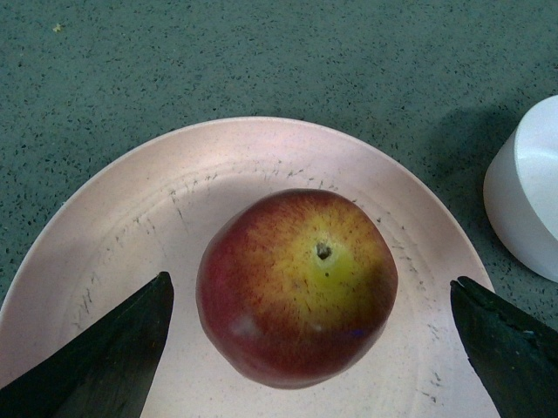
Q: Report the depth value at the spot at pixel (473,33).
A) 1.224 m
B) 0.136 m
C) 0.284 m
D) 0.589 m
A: C
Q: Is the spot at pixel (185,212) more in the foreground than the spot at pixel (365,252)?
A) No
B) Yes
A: A
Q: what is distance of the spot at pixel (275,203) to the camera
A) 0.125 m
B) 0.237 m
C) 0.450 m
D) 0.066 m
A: A
